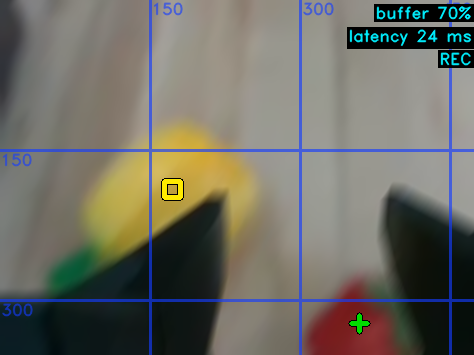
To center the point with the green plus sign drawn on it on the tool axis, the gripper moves 1.8 cm right and 4.0 cm down.
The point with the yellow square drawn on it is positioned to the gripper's left.
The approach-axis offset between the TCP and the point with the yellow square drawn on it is 2.0 cm.
